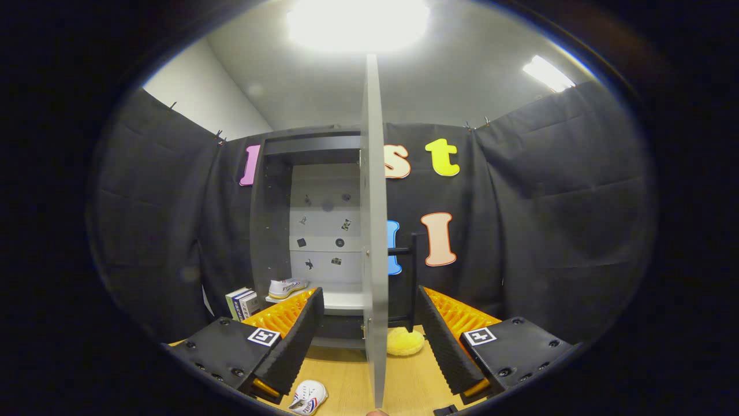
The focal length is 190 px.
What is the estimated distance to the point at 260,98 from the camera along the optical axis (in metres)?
1.075

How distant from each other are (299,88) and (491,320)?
1662 mm

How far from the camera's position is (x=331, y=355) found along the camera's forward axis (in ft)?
1.676

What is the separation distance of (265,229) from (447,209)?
0.777m

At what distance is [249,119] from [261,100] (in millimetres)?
219

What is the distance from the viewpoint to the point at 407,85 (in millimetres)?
951

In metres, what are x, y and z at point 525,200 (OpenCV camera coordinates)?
(0.684, -0.081, 0.661)

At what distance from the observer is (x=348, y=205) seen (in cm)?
80.9

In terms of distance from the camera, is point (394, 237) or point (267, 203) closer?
point (267, 203)

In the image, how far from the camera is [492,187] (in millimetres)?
799

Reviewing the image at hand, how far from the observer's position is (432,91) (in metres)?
0.952

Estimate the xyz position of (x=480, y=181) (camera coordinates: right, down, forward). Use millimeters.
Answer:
(514, -194, 817)

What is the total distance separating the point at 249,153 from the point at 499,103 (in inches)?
64.21

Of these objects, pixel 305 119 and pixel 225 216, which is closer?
pixel 225 216

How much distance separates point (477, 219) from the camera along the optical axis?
31.66 inches

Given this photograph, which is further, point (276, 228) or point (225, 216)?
point (225, 216)

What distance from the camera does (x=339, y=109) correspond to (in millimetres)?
1185
